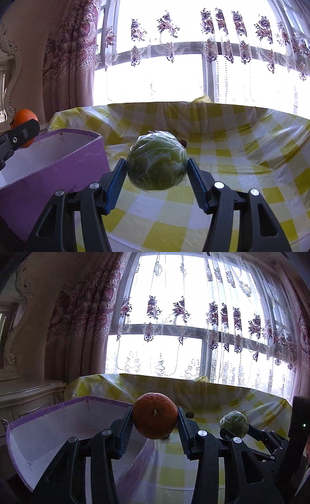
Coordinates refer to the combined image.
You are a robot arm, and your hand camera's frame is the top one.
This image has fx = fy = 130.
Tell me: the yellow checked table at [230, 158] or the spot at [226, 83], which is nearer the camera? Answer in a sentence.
Of the yellow checked table at [230, 158] and the spot at [226, 83], the camera is closer to the yellow checked table at [230, 158].
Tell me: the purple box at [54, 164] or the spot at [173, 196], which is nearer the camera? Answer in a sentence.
Of the purple box at [54, 164] and the spot at [173, 196], the camera is closer to the purple box at [54, 164].
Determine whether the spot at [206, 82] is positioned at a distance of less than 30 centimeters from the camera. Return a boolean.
false
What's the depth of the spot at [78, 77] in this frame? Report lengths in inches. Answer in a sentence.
The distance between the lens and the spot at [78, 77] is 21.5 inches.
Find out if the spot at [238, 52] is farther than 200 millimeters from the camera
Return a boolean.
true
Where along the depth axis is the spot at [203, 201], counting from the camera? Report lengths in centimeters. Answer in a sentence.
The z-distance from the camera to the spot at [203, 201] is 6.7 centimeters.
